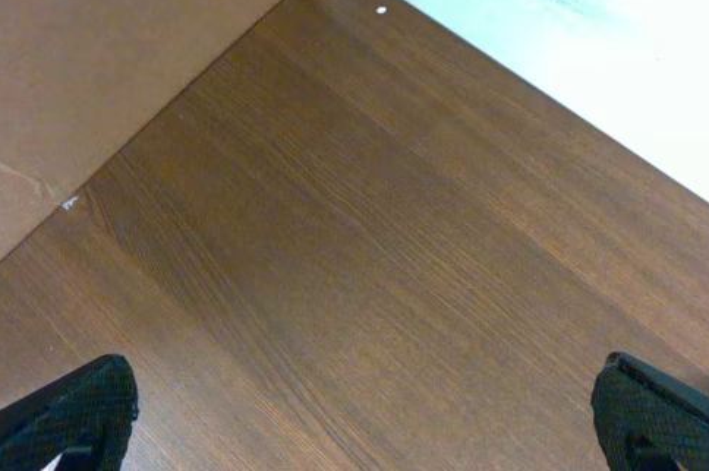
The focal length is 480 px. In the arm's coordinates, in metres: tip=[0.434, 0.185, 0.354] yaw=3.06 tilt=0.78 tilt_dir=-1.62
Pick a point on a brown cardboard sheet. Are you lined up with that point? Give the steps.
Brown cardboard sheet: at (60, 34)
Spot straight below the gripper: (381, 371)
Offset right in the picture ≈ -0.268 m
Offset up in the picture ≈ 0.262 m
Picture right, in the arm's axes = (cos(yaw), sin(yaw)) = (cos(3.06), sin(3.06)) = (-0.997, 0.082)
Picture up, in the arm's axes = (-sin(yaw), cos(yaw)) = (-0.082, -0.997)
Move = offset right · picture right + offset up · picture up = -0.268 · (-0.997, 0.082) + 0.262 · (-0.082, -0.997) = (0.246, -0.283) m
New position = tip + move = (0.434, 0.185) + (0.246, -0.283) = (0.680, -0.098) m
Length of the move = √(0.246² + (-0.283)²) = 0.375 m
Lined up (within 0.02 m)? 0.375 ≥ 0.02, so no
